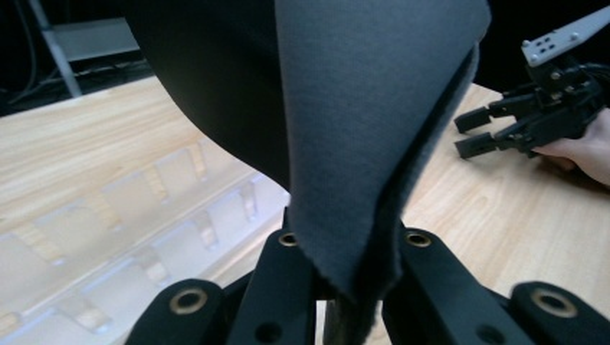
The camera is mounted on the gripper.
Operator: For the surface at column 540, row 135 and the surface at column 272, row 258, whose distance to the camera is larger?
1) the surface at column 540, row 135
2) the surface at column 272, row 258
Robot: 1
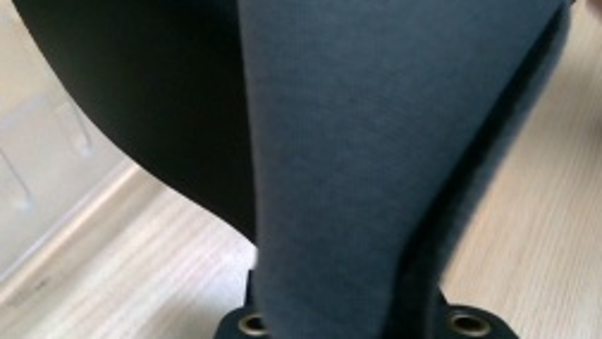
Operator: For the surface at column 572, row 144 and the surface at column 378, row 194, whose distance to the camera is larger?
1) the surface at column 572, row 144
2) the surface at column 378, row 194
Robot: 1
